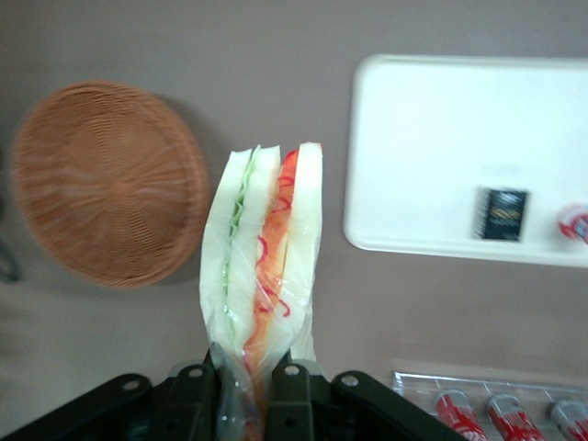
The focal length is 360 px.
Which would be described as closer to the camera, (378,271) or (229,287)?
(229,287)

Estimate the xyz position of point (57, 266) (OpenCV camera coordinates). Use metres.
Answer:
(-0.410, 0.071, 0.606)

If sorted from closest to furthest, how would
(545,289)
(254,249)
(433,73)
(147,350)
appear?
(254,249) < (433,73) < (545,289) < (147,350)

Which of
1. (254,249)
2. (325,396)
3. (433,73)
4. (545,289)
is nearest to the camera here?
(325,396)

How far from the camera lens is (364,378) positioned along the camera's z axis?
109mm

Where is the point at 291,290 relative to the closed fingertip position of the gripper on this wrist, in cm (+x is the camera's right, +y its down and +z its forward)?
(1.0, -2.9, -3.4)

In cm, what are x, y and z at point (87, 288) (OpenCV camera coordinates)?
(-36.0, 10.8, 61.0)

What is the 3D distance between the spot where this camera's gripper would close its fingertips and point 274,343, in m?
0.043

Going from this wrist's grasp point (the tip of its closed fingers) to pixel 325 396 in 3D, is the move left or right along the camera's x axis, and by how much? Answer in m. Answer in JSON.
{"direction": "right", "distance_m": 0.021}

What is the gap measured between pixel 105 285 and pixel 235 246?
0.494 m

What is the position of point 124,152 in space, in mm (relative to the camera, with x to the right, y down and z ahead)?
(-260, -111, 535)

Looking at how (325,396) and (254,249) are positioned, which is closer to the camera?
(325,396)

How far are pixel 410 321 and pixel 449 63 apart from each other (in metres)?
0.374

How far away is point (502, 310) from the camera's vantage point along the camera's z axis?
0.535 m

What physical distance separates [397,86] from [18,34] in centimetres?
55.1

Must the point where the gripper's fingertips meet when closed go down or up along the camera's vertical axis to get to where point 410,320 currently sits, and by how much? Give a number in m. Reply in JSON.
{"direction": "down", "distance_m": 0.096}

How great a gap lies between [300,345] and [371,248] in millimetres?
416

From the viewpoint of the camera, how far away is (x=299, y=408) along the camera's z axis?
90 millimetres

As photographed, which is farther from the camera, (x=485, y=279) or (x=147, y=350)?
(x=147, y=350)

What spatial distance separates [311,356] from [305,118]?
1.362ft

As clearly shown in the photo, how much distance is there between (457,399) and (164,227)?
0.531 meters

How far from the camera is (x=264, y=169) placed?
6.37 inches

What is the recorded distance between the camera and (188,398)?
0.322 feet

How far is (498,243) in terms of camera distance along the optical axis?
50.8 centimetres

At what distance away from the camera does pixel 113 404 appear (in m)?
0.097

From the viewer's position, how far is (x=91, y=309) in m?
0.619

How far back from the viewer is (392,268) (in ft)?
1.769
